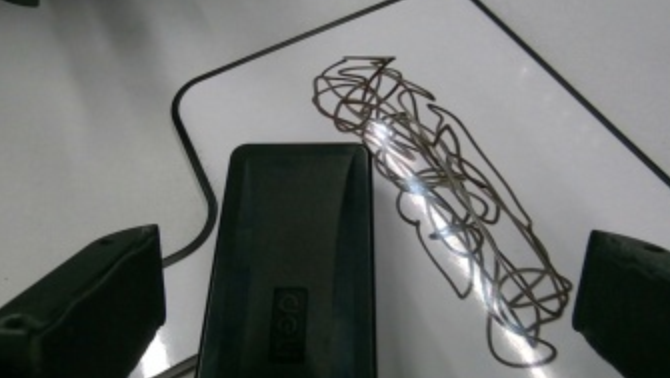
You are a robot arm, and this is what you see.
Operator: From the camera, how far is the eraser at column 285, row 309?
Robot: approx. 4.8 in
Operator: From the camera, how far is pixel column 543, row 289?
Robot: approx. 5.9 in
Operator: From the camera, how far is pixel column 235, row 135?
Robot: approx. 7.5 in
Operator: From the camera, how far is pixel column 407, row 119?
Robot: approx. 7.5 in
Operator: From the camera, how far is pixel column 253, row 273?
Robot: approx. 5.0 in
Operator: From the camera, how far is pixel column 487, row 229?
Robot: approx. 6.4 in
